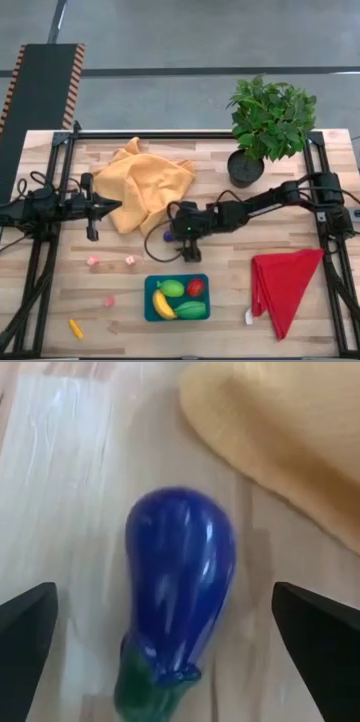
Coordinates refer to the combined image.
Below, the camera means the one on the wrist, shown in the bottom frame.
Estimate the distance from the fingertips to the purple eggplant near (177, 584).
1.6 cm

